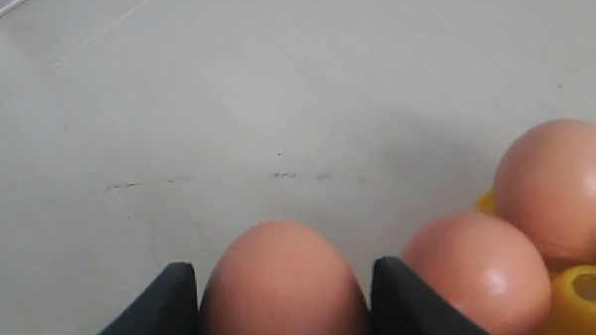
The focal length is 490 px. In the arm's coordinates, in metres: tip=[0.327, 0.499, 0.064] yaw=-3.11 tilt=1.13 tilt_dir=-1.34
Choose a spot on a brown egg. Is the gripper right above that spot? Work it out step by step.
Brown egg: pixel (284, 325)
Where the gripper would land: (283, 298)
Error right in the image ≈ 0.005 m
Error up in the image ≈ -0.012 m
Image right, in the arm's axes = (cos(yaw), sin(yaw)) = (cos(-3.11), sin(-3.11)) = (-1.000, -0.032)
Image up, in the arm's axes = (-sin(yaw), cos(yaw)) = (0.032, -1.000)
Move = error right · image right + error up · image up = 0.005 · (-1.000, -0.032) + (-0.012) · (0.032, -1.000) = (-0.005, 0.012) m
Target = tip + move = (0.327, 0.499) + (-0.005, 0.012) = (0.322, 0.511) m
Distance to move = √((-0.005)² + 0.012²) = 0.013 m
Lined up (within 0.02 m)? 0.013 < 0.02, so yes
